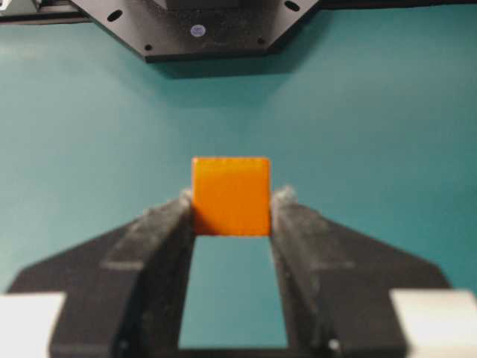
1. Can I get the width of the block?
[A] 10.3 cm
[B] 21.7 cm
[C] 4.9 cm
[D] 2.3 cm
[D] 2.3 cm
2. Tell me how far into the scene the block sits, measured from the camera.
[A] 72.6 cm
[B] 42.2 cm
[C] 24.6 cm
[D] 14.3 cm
[D] 14.3 cm
